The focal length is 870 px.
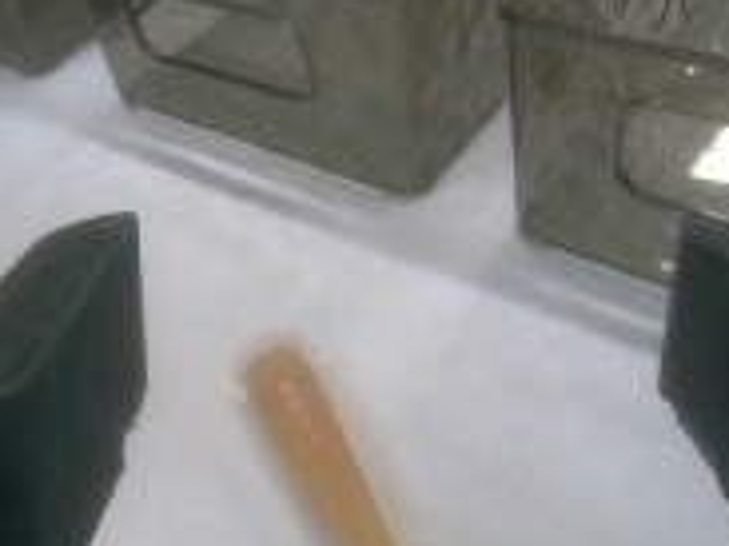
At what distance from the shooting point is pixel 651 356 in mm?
234

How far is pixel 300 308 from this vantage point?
262 mm

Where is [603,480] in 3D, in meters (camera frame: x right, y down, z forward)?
(0.056, 0.049, 0.211)

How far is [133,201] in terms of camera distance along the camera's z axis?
0.309 metres

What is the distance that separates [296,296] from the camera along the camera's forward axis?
266 mm

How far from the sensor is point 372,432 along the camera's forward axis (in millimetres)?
228

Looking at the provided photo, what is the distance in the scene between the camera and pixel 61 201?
31.5 centimetres

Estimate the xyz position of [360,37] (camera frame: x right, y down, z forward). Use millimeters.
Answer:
(-1, -69, 250)

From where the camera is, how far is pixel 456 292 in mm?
258

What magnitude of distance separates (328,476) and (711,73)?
12.6 cm

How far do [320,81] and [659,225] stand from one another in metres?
0.111

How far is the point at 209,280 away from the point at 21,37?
0.571ft

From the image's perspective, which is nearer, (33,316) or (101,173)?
(33,316)

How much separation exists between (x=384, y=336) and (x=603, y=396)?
0.062 meters

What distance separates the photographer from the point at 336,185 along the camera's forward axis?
0.982ft

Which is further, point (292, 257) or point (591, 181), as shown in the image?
point (292, 257)

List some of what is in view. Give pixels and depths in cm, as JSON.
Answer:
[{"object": "small plastic fork", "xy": [340, 500], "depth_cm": 20.4}]

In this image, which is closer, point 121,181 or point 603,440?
point 603,440
